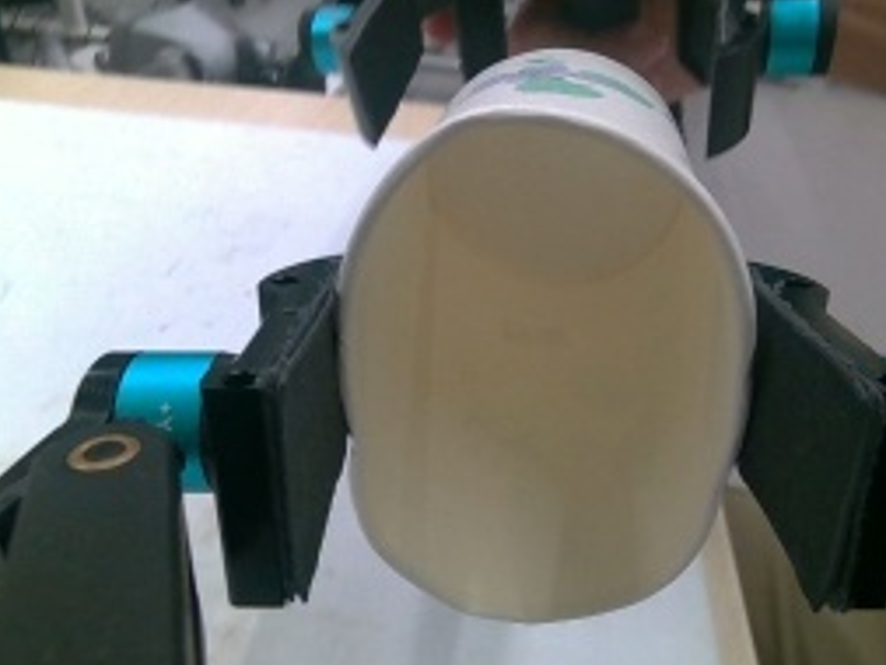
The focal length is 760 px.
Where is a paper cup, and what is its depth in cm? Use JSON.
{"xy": [551, 306], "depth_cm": 9.5}
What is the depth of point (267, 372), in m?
0.080
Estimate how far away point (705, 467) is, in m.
0.097
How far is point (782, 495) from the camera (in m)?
0.090
